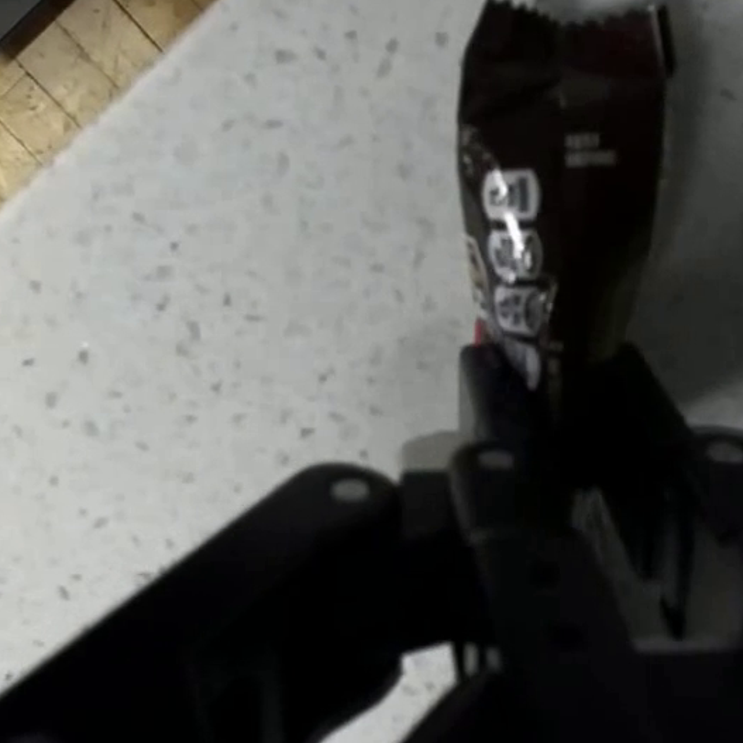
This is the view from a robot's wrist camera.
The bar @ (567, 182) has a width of 3 cm.
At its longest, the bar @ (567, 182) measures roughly 5 cm.
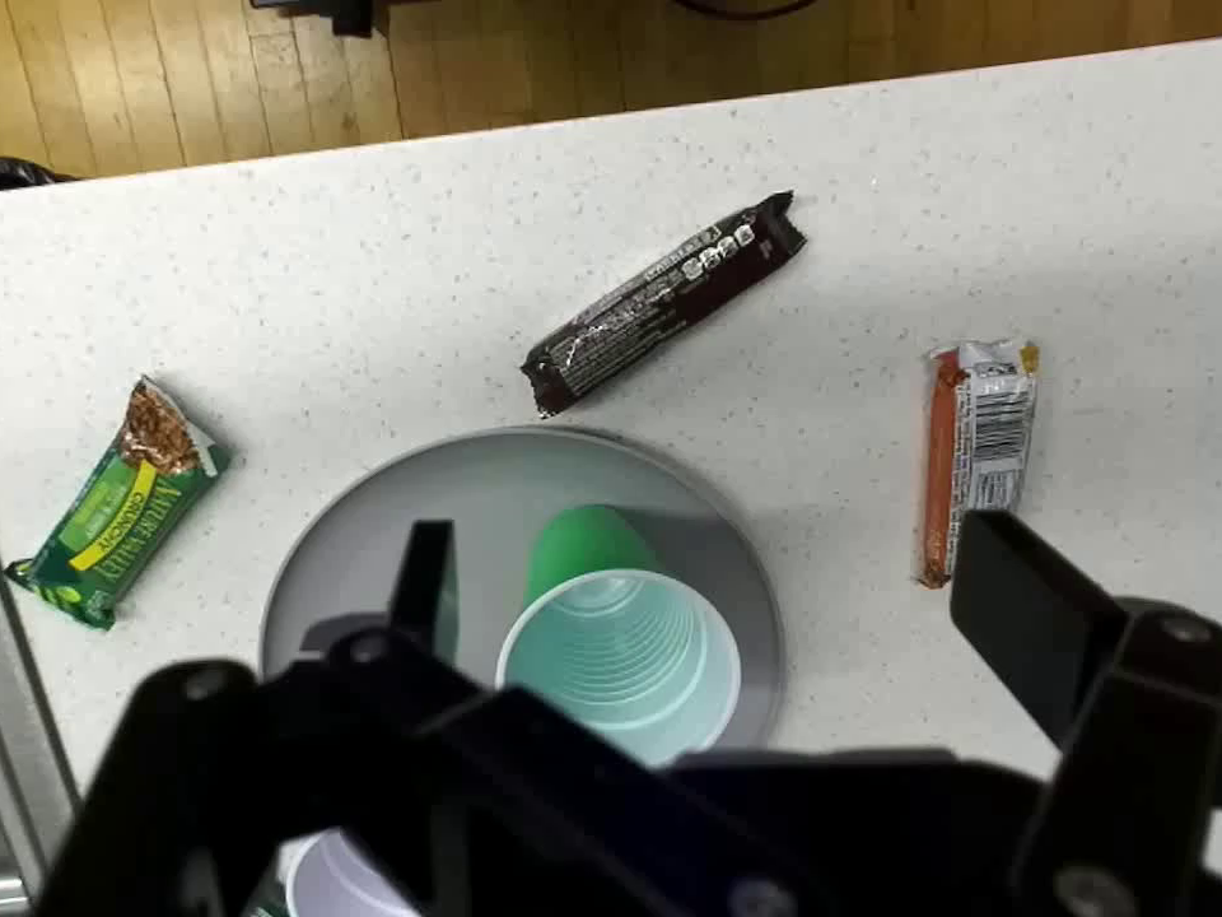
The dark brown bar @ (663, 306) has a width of 3 cm.
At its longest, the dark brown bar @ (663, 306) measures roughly 13 cm.
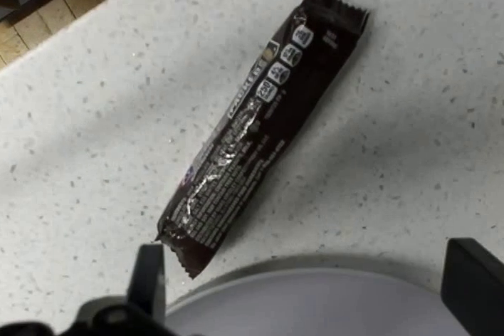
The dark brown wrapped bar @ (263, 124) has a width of 3 cm.
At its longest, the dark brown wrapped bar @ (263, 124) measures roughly 13 cm.
